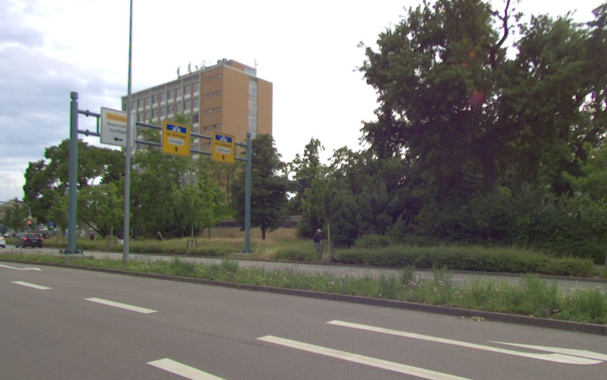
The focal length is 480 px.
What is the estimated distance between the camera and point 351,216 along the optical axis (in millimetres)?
35877

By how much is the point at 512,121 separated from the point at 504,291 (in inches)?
822

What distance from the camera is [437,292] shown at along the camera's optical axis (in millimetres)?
9132

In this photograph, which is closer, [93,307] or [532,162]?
[93,307]

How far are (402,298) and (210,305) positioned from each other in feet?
12.6

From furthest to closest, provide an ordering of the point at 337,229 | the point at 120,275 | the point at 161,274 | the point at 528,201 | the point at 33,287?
the point at 337,229 → the point at 528,201 → the point at 120,275 → the point at 161,274 → the point at 33,287

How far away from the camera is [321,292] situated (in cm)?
1026

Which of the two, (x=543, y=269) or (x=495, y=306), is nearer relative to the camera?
(x=495, y=306)

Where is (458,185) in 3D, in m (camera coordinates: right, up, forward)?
(12.43, 0.37, 37.26)

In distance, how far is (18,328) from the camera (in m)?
7.78

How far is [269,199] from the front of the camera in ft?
158

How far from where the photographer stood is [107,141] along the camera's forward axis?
2446 centimetres

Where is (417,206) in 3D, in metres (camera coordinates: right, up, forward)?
(10.43, -1.41, 42.64)

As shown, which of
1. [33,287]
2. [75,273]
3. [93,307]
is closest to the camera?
[93,307]

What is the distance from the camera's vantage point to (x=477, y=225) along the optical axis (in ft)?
86.5

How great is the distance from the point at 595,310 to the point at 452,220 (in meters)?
21.2

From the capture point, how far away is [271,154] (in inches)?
1920

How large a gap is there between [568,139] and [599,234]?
6553 millimetres

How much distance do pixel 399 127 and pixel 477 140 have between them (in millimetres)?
5379

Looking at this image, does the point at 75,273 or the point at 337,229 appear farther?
the point at 337,229

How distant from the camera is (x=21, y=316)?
8873 millimetres

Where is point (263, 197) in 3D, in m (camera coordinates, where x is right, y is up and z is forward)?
(-3.83, -0.78, 47.10)

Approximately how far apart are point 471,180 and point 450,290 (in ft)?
98.4
